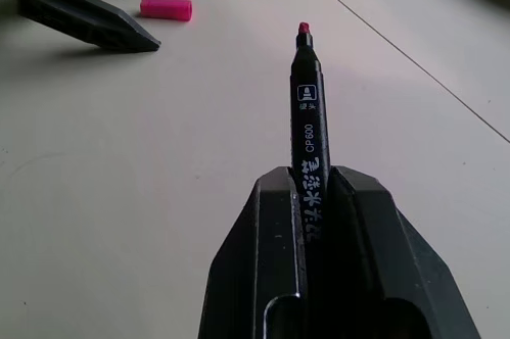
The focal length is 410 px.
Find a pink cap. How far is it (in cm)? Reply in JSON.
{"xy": [153, 8], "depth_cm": 27.4}
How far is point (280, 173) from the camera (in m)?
0.09
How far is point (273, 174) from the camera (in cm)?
9.1
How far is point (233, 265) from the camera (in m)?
0.07
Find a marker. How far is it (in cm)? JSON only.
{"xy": [311, 156], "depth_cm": 9.2}
